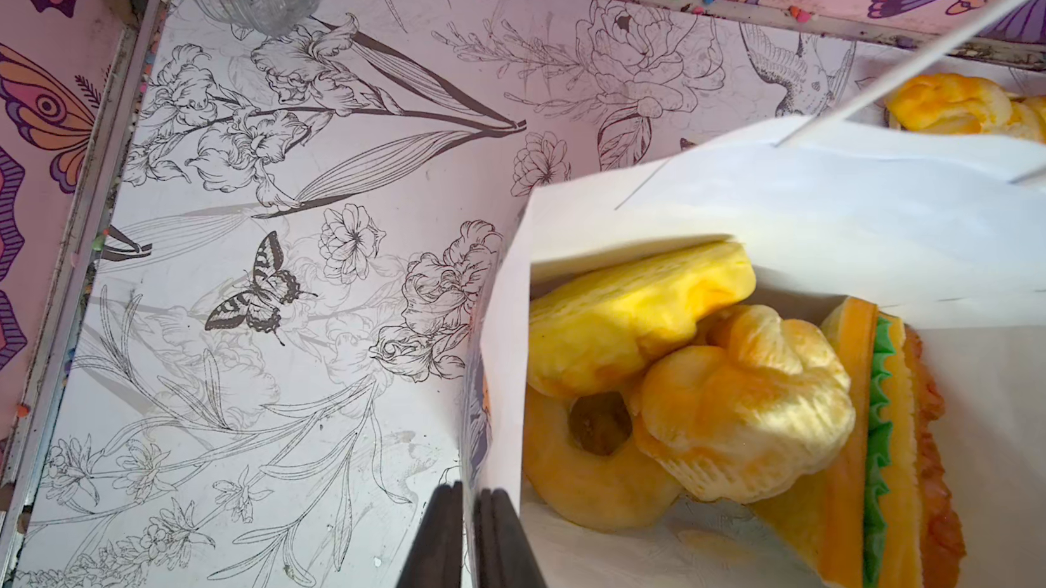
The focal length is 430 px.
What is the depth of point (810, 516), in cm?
17.4
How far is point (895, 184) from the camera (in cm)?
11.0
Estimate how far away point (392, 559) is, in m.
0.33
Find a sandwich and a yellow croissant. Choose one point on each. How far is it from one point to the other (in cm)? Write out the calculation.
Sandwich: at (866, 520), depth ≈ 16.8 cm
Yellow croissant: at (743, 414), depth ≈ 15.6 cm
Gap in the image plane ≈ 7.1 cm
Depth gap = 16.8 - 15.6 = 1.2 cm
Straight-line distance = √(gap in the image plane² + depth gap²) = √(7.1² + 1.2²) = 7.2 cm
